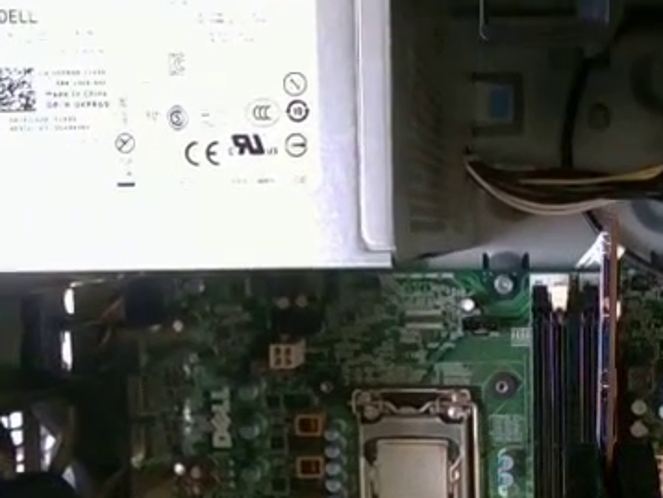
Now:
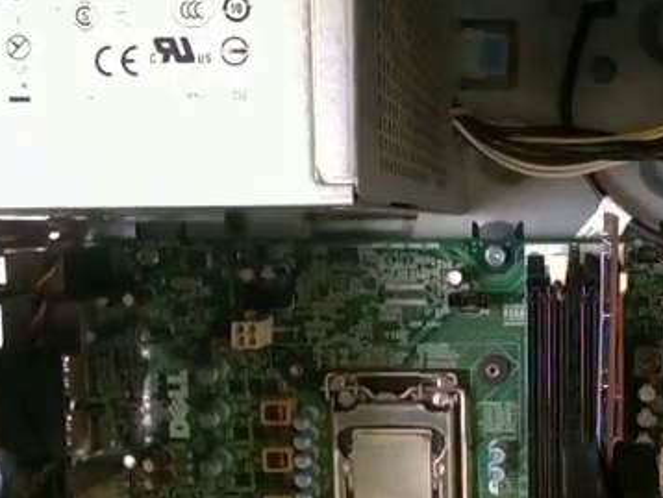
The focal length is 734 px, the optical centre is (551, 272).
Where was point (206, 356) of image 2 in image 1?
[246, 375]
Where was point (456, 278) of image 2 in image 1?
[469, 305]
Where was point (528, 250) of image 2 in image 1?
[533, 280]
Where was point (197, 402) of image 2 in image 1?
[238, 416]
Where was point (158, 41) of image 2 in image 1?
[235, 137]
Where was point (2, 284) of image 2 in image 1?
[70, 313]
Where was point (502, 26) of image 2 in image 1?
[508, 78]
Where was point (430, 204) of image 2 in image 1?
[448, 248]
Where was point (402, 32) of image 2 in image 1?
[425, 110]
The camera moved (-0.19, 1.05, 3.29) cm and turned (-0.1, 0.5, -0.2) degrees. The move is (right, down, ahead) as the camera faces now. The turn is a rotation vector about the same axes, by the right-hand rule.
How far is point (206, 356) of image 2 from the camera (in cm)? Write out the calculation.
In image 1: (246, 375)
Lens distortion: small
Without the rotation = (246, 375) rotated by (0.1, -0.5, 0.2) degrees = (238, 373)
Disparity in x = 238 − 206 = 32 px
Pixels from centre = 238 − 551 = -313 px
Depth = (focal length × move right − pixels from centre × move ahead) ÷ disparity = (734 × (-0.19) − (-313) × 3.29) ÷ 32 = (-139.46 − (-1029.77)) ÷ 32 = 890.31 ÷ 32 = 27.8 cm
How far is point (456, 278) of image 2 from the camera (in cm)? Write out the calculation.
In image 1: (469, 305)
Lens distortion: small
Without the rotation = (469, 305) rotated by (0.1, -0.5, 0.2) degrees = (462, 303)
Disparity in y = 303 − 278 = 25 px
Pixels from centre = 303 − 272 = 31 px
Depth = (focal length × move down − pixels from centre × move ahead) ÷ disparity = (734 × 1.05 − 31 × 3.29) ÷ 25 = (770.7 − 101.99) ÷ 25 = 668.71 ÷ 25 = 26.7 cm
